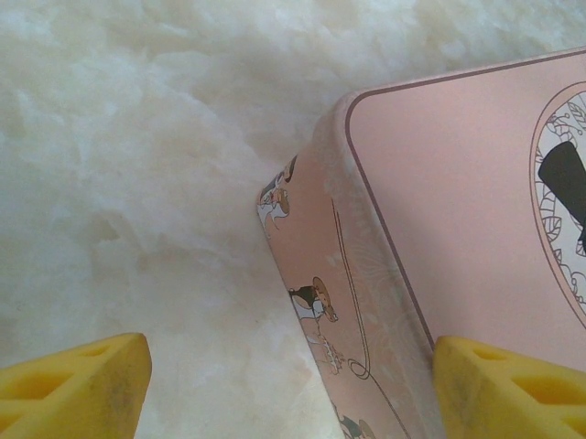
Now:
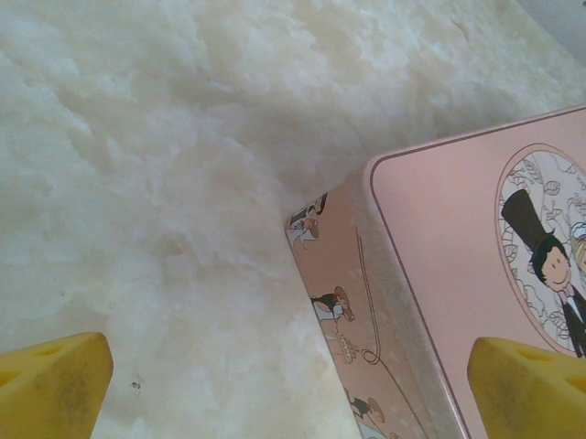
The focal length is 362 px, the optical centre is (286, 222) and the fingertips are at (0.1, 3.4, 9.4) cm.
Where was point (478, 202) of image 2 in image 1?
[506, 159]
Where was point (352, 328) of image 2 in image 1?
[335, 331]
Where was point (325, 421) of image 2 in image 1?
out of view
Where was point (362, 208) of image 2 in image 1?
[335, 166]
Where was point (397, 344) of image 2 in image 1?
[391, 357]
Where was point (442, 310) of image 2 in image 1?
[454, 311]
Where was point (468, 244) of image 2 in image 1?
[492, 216]
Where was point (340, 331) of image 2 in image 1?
[322, 333]
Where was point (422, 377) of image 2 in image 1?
[424, 407]
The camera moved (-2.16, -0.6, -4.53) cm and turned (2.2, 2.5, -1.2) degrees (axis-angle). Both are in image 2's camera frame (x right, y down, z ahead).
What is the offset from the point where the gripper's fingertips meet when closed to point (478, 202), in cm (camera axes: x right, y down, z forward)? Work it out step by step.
In image 1: (506, 159)
Lens distortion: small
Without the rotation = (506, 159) rotated by (-2.2, -2.5, 1.2) degrees = (485, 179)
Shift in y = 179 − 202 = -23 px
Pixels from centre = 179 − 222 = -43 px
Depth = (focal length × move down − pixels from centre × move ahead) / shift = (362 × (-0.6) − (-43) × (-4.53)) / (-23) = (-217.2 − 194.79) / (-23) = -411.99 / (-23) = 17.9 cm
Right of the camera = (x − centre x) × depth / focal length = (478 − 286) × 17.9 / 362 = 9.5 cm
Down from the camera = (y − centre y) × depth / focal length = (202 − 222) × 17.9 / 362 = -1.0 cm
Offset = (right, down, depth) − fingertips = (9.5, -1.0, 17.9) − (0.1, 3.4, 9.4) = (9.4, -4.4, 8.5) cm
Would the fingertips close on that exact spot? no
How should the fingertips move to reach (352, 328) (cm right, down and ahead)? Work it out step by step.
In image 1: (335, 331)
Lens distortion: small
Without the rotation = (335, 331) rotated by (-2.2, -2.5, 1.2) degrees = (317, 347)
Shift in x = 317 − 352 = -35 px
Pixels from centre = 317 − 286 = 31 px
Depth = (focal length × move right − pixels from centre × move ahead) / shift = (362 × (-2.16) − 31 × (-4.53)) / (-35) = (-781.92 − (-140.43)) / (-35) = -641.49 / (-35) = 18.3 cm
Right of the camera = (x − centre x) × depth / focal length = (352 − 286) × 18.3 / 362 = 3.3 cm
Down from the camera = (y − centre y) × depth / focal length = (328 − 222) × 18.3 / 362 = 5.4 cm
Offset = (right, down, depth) − fingertips = (3.3, 5.4, 18.3) − (0.1, 3.4, 9.4) = (3.2, 2.0, 8.9) cm
Would the fingertips close on that exact spot? no
